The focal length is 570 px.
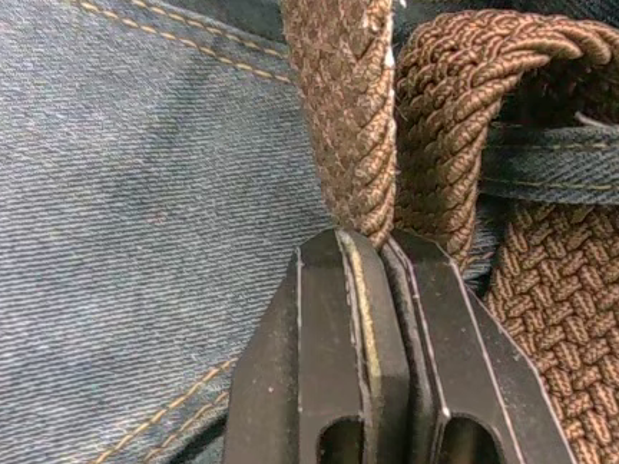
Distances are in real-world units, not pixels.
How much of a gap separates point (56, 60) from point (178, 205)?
0.043 metres

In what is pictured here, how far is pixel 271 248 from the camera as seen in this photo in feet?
0.394

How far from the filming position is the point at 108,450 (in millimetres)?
99

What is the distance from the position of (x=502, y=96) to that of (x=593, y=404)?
1.86 inches

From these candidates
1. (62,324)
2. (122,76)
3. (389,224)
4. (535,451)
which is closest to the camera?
(535,451)

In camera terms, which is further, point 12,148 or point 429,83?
point 12,148

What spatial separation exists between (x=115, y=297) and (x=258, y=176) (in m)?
0.040

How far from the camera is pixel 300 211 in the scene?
0.408ft

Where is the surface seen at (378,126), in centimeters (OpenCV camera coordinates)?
(0.9, -1.4, 7.6)

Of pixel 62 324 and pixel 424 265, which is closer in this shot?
pixel 424 265

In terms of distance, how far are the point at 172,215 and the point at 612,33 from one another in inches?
3.36

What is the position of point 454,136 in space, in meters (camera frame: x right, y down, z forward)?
(0.021, -0.014, 0.082)

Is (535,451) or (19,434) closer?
(535,451)

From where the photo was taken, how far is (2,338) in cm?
10.3

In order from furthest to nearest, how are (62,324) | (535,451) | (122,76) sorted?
(122,76)
(62,324)
(535,451)

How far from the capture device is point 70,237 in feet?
0.370

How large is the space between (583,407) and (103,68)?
0.116 m

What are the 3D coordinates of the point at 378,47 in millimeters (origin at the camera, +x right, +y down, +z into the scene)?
(9, -24, 74)

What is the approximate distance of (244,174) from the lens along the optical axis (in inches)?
4.96

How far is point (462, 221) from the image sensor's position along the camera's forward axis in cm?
8.6

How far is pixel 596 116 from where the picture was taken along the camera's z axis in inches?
3.43

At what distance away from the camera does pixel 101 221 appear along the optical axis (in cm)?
11.6

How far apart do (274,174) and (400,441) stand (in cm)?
7.5
